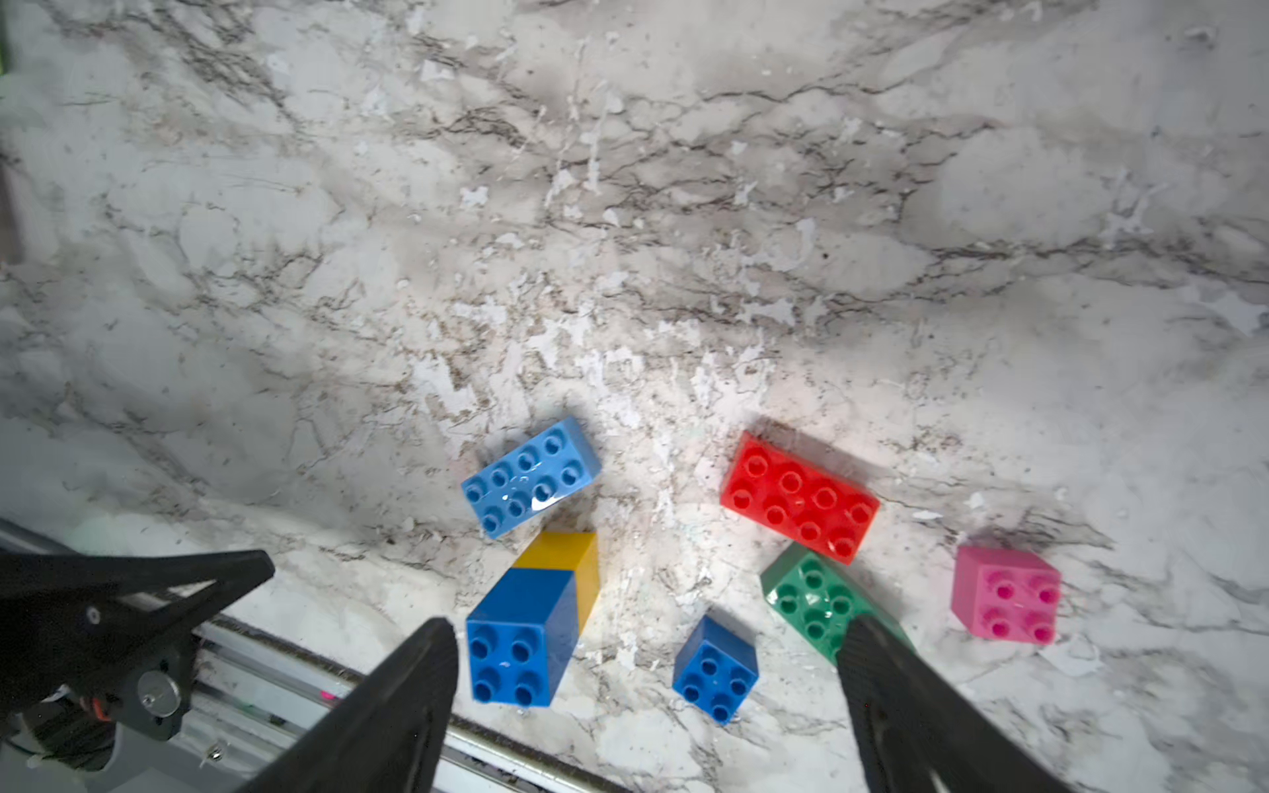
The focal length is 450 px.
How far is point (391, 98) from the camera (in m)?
0.23
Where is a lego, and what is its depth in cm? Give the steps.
Position in the image: (800, 497)
Endpoints: (731, 469), (867, 532)
Apparent size = √((867 - 731)² + (532 - 469)²) = 150 px
True size ≈ 6.5 cm
Distance = focal length × true size / apparent size = 450 × 6.5 / 150 = 19.5 cm
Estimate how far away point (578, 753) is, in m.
0.26
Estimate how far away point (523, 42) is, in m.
0.21
